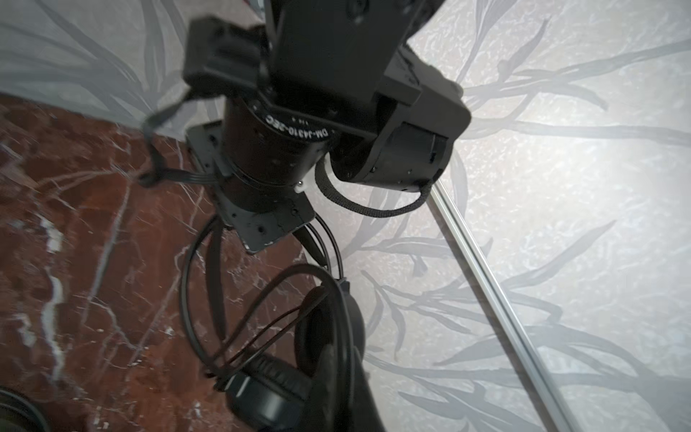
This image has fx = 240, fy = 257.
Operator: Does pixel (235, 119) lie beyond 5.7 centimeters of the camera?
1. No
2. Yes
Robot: 2
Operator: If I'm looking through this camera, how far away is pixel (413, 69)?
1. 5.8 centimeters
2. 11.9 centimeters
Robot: 2
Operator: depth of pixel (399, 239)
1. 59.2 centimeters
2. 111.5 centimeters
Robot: 1
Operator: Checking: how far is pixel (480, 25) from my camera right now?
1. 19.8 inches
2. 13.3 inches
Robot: 1
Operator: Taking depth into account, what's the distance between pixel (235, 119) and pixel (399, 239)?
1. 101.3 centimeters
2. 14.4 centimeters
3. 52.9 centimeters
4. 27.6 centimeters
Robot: 3
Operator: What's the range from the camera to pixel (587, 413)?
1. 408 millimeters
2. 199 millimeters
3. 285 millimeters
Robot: 1
